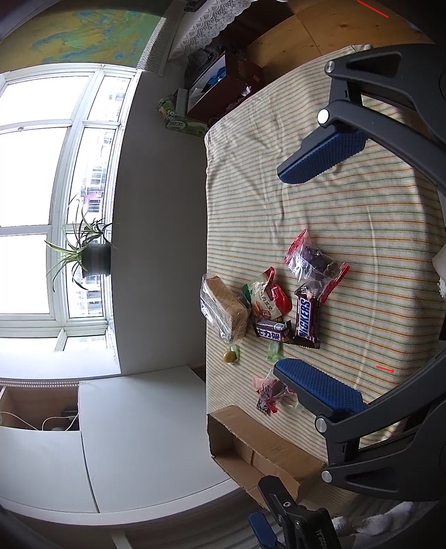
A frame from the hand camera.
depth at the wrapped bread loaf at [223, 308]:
335mm
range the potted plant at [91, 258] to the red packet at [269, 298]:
685mm
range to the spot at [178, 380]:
793mm
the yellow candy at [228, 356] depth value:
394mm
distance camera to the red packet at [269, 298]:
303mm
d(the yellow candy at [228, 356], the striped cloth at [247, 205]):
287mm
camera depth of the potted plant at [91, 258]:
697mm
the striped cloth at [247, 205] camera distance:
354mm
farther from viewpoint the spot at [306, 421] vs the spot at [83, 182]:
The spot at [83, 182]
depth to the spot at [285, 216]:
284mm
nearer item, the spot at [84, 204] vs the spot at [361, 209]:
The spot at [361, 209]
